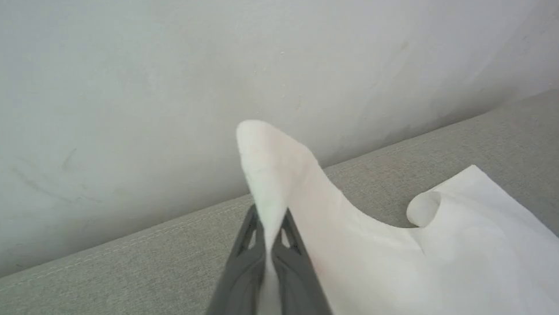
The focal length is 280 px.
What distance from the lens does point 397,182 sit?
0.272 m

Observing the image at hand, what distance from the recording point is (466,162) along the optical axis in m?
0.293

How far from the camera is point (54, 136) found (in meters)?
0.227

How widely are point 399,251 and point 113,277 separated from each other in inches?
8.36

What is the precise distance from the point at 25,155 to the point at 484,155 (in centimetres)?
43.8

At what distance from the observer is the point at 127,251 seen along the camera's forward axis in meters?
0.208

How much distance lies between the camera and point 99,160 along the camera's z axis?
26.5cm

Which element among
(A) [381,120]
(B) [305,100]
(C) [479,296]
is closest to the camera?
(C) [479,296]

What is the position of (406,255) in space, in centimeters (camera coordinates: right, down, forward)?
(9.8, 7.6, 21.6)

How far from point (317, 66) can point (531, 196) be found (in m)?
0.237

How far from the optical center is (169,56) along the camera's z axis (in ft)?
0.701

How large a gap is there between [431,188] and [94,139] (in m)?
0.309

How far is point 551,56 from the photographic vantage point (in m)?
0.432

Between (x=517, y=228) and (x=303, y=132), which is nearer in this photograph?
(x=517, y=228)

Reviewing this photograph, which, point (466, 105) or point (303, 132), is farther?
point (466, 105)

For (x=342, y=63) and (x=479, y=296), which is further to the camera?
(x=342, y=63)

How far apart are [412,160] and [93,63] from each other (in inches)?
11.54

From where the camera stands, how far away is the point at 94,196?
11.72 inches

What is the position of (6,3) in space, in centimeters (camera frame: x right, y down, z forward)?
(-15.3, -8.7, 15.3)

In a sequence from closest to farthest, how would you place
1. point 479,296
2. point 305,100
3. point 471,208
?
1. point 479,296
2. point 471,208
3. point 305,100

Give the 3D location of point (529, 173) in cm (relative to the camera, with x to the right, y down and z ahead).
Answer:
(25.5, 1.6, 28.3)

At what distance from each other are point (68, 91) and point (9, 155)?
84 mm

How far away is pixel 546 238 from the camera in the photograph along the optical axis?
0.227 meters
